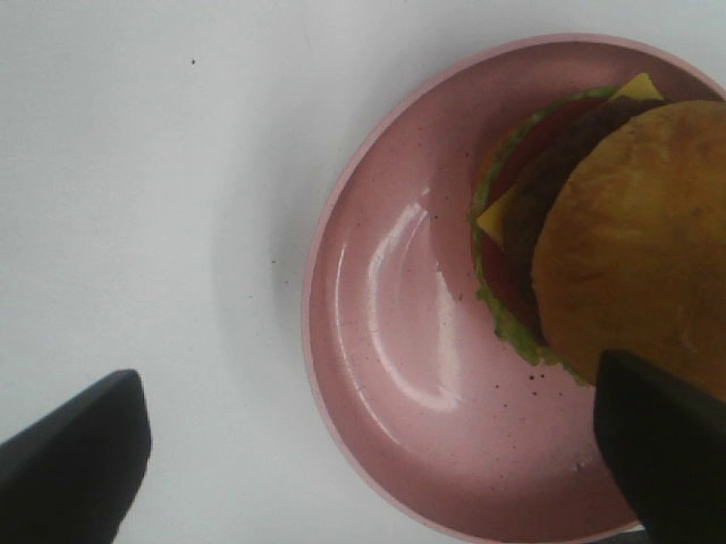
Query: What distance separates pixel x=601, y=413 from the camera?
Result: Depth: 111 mm.
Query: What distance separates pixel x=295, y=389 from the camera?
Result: Depth: 242 mm.
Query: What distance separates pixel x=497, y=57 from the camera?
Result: Depth: 209 mm.
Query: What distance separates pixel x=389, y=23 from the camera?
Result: Depth: 227 mm.
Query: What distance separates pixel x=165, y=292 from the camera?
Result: Depth: 227 mm.
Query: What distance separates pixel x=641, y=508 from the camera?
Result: Depth: 99 mm.
